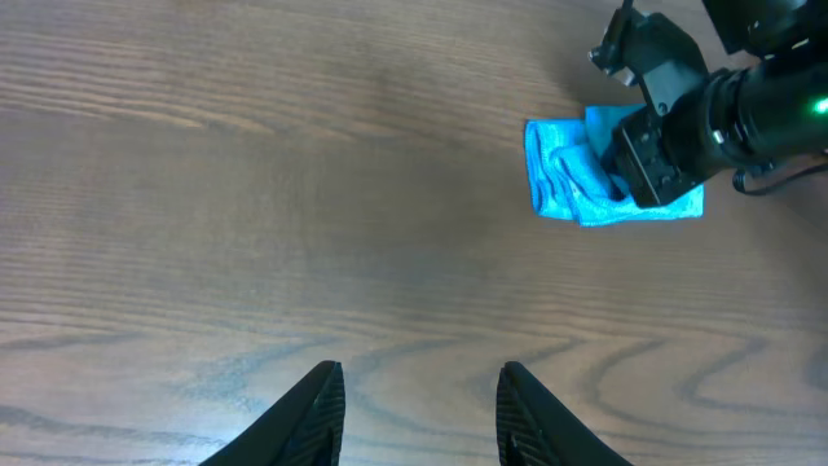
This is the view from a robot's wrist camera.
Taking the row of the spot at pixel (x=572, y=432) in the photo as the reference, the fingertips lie above it.
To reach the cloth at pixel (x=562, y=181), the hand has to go right.
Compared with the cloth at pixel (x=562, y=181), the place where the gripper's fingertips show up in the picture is lower.
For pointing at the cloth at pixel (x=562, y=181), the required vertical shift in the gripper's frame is down.
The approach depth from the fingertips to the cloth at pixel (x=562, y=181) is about 300 mm.
